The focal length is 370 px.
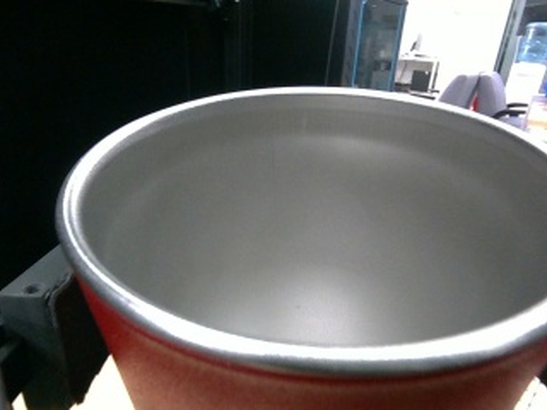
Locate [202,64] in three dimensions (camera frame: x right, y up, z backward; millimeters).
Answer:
(-253, 502, -1317)

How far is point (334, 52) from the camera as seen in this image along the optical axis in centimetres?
128.9

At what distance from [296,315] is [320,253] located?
3.0cm

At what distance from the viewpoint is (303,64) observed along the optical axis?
133.0 cm

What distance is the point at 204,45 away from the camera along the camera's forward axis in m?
1.30

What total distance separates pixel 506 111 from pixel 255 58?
268.8 centimetres

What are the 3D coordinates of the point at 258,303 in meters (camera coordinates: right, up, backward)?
(-0.007, -0.044, -0.165)

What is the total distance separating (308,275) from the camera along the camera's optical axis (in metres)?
0.17

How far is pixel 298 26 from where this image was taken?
1.29 meters

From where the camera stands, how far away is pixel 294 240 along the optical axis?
0.17m

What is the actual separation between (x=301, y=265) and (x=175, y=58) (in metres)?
1.20

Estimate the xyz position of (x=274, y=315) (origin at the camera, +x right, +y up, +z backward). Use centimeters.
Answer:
(0.0, -4.9, -16.6)

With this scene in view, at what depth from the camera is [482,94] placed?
319.9 centimetres

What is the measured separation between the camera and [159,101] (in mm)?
1171

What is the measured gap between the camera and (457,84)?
3167 millimetres
